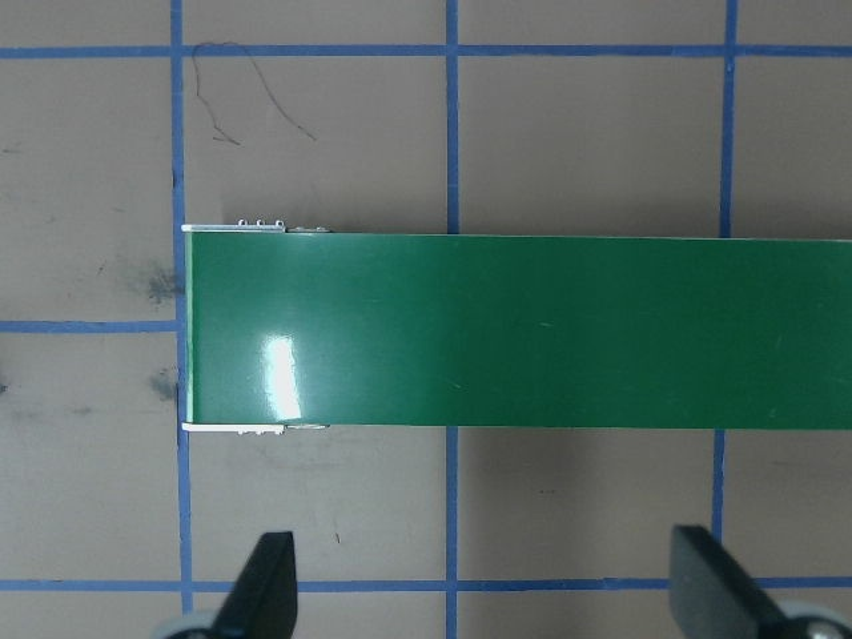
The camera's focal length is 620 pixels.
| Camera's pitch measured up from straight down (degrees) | 3° |
